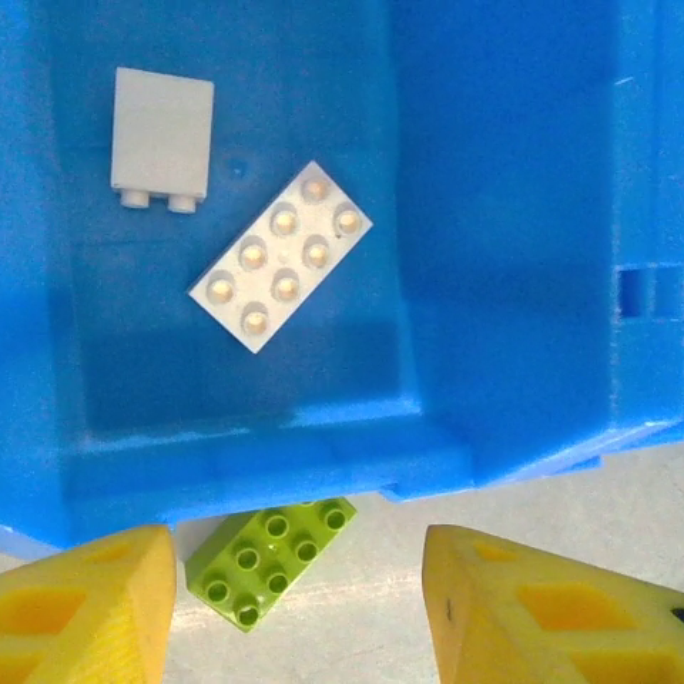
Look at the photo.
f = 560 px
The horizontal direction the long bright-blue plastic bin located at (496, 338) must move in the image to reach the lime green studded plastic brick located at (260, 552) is left.
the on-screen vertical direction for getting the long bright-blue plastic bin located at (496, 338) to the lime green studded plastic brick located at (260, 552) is down
